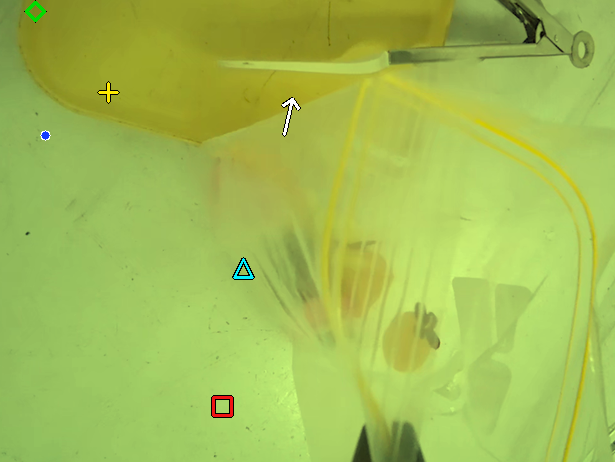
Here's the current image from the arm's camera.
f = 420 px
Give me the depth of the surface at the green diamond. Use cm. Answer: The camera is separated from the surface at the green diamond by 22.9 cm.
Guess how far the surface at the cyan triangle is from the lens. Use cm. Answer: The range from the camera to the surface at the cyan triangle is 27.0 cm.
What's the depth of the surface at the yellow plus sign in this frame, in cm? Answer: From the lens, the surface at the yellow plus sign is about 24.1 cm away.
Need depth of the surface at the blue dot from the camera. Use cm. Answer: From the lens, the surface at the blue dot is about 24.2 cm away.
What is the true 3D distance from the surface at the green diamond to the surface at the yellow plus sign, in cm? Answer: The surface at the green diamond and the surface at the yellow plus sign are 4.6 cm apart.
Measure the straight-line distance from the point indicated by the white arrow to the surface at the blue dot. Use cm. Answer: As the crow flies, the point indicated by the white arrow to the surface at the blue dot is 13.0 cm.
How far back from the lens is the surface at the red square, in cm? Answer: In this image, the depth of the surface at the red square is roughly 28.2 cm.
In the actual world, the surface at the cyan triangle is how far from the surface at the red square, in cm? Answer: The segment joining the surface at the cyan triangle and the surface at the red square has a length of 8.3 cm.
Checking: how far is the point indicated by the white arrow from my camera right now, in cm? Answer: Seen from the camera, the point indicated by the white arrow lies at a depth of 25.6 cm.
